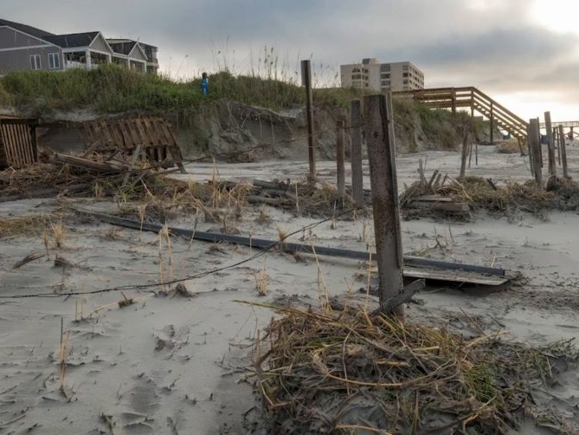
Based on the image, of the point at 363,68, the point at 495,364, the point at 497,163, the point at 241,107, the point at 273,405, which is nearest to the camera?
the point at 273,405

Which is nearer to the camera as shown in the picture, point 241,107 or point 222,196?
point 222,196

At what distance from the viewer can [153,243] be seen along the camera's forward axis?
187 inches

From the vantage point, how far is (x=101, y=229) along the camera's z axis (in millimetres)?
5285

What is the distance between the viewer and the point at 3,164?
945 centimetres

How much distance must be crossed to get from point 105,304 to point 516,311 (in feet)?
8.24

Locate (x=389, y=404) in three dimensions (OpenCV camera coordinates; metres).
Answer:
(0.34, 0.64, 1.82)

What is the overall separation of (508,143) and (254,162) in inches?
461

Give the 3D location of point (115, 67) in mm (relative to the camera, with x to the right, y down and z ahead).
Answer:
(-5612, -4863, 17658)

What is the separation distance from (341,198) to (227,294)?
11.7ft

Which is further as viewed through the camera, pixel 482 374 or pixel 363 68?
pixel 363 68

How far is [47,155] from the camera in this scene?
10.3 m

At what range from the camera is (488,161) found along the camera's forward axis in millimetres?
15595

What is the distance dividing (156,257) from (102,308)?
1.20 meters

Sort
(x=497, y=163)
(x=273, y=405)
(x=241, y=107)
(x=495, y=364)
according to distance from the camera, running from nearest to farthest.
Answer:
(x=273, y=405), (x=495, y=364), (x=497, y=163), (x=241, y=107)

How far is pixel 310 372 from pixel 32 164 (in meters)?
7.98

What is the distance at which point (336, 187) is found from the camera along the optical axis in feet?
26.6

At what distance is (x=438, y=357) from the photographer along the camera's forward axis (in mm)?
2016

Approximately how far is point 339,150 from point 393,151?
4735 mm

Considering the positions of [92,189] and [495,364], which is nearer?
[495,364]

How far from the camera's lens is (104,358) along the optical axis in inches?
103

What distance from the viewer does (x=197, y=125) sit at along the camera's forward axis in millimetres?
17384

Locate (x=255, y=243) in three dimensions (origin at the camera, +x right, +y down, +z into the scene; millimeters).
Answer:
(-295, 233, 4746)
